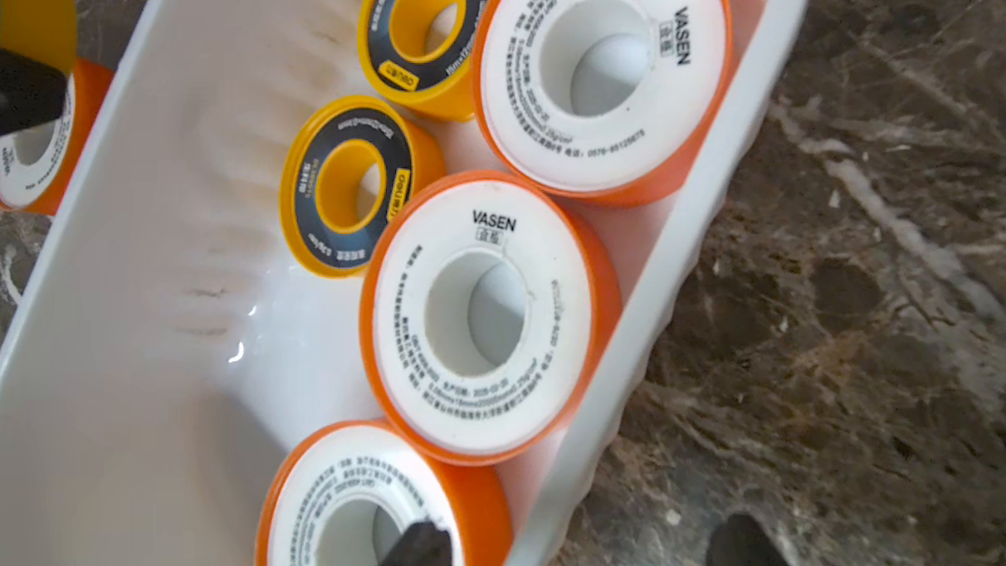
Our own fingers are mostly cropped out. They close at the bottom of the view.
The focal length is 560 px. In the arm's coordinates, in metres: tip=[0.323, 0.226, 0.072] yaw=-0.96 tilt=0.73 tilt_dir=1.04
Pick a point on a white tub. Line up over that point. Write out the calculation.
White tub: at (130, 425)
Where the gripper would land: (663, 472)
Error right in the image ≈ -0.183 m
Error up in the image ≈ 0.005 m
Image right, in the arm's axes = (cos(yaw), sin(yaw)) = (cos(-0.96), sin(-0.96)) = (0.574, -0.819)
Image up, in the arm's axes = (-sin(yaw), cos(yaw)) = (0.819, 0.574)
Move = error right · image right + error up · image up = -0.183 · (0.574, -0.819) + 0.005 · (0.819, 0.574) = (-0.101, 0.153) m
Target = tip + move = (0.323, 0.226) + (-0.101, 0.153) = (0.222, 0.379) m
Length of the move = √((-0.101)² + 0.153²) = 0.183 m
Lined up before the move (within 0.02 m)? 0.183 ≥ 0.02, so no
